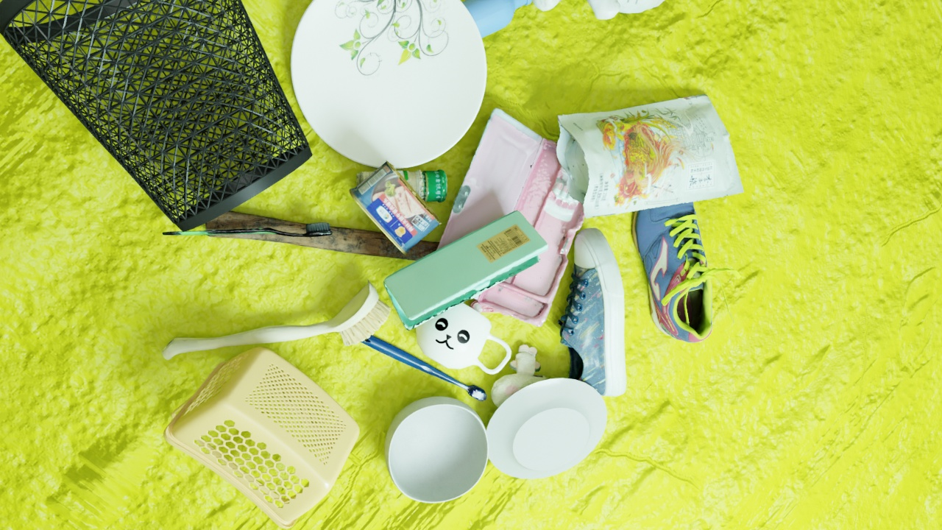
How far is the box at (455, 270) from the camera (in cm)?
77.9
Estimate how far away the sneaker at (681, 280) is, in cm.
91.6
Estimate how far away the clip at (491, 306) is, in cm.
89.5
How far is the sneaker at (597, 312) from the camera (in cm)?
89.8
